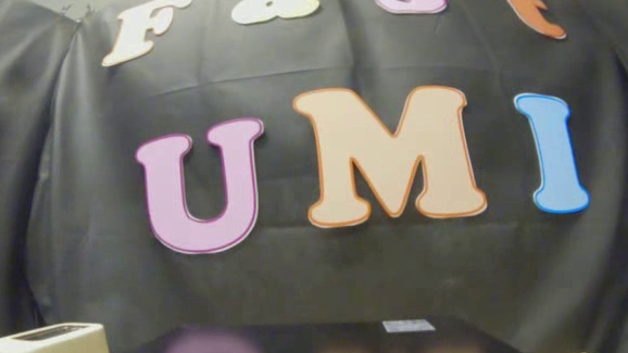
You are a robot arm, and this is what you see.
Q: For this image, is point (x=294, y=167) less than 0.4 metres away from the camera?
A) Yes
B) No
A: B
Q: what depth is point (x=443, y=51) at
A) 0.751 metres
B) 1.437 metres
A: A
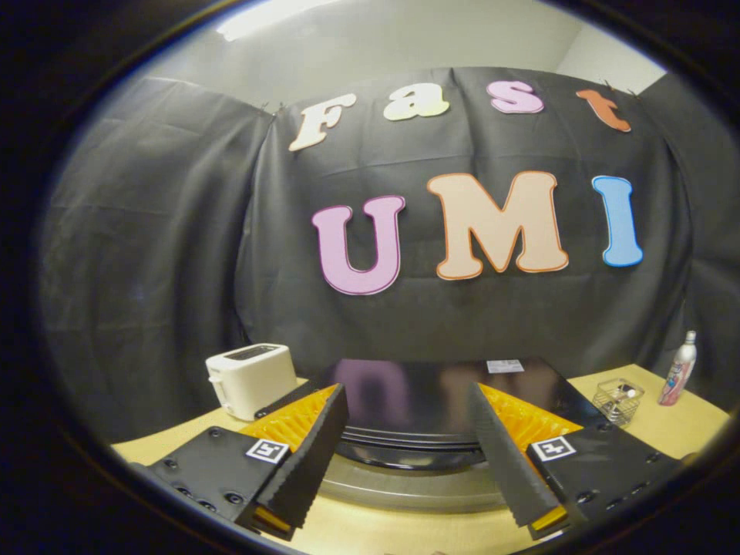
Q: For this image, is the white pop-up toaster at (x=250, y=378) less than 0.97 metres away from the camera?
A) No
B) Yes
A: B
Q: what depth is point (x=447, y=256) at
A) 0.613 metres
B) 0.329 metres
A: A
